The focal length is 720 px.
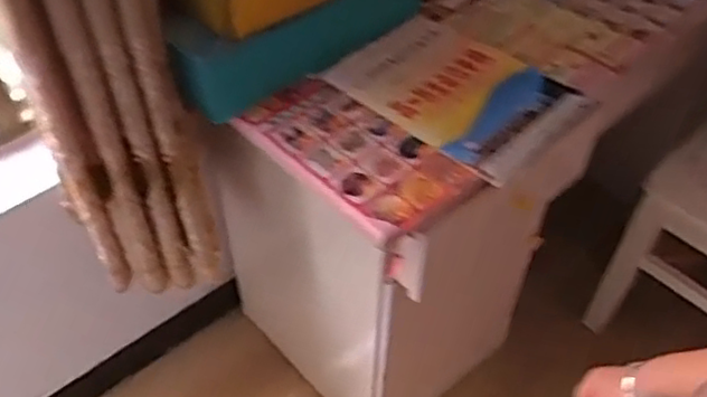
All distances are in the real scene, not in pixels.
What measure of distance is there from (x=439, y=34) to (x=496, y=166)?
0.915ft

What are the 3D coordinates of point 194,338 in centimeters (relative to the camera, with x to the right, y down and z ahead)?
(-33.3, 29.2, 149.4)

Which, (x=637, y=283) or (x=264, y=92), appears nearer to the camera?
(x=264, y=92)

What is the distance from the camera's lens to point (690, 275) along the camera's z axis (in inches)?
51.74

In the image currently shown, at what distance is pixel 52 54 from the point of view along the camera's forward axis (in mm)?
837

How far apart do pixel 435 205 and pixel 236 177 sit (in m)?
0.564

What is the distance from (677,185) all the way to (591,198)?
15.15 inches

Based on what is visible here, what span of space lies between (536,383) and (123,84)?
2.997 ft

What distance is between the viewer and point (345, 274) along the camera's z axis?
1.436 meters

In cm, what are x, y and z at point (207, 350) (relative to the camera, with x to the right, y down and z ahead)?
(-30.7, 32.0, 150.1)

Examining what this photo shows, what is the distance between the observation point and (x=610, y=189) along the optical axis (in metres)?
1.630

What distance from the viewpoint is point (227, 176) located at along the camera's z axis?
51.11 inches

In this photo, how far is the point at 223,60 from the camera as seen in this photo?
0.911 m

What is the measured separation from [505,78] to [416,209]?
0.276 m

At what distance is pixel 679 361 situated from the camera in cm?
57.8

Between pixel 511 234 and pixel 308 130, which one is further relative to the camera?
pixel 511 234

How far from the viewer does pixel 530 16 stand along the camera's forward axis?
3.586 ft

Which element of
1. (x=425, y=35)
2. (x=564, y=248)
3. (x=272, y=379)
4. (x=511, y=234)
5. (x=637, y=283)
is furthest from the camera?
(x=564, y=248)

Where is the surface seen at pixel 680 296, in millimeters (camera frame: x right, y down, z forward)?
(616, 186, 1362)

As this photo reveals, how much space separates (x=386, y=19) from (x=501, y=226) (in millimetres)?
395

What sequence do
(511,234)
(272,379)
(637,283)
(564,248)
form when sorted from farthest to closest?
(564,248) → (272,379) → (637,283) → (511,234)

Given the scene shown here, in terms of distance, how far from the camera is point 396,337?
131.4 centimetres
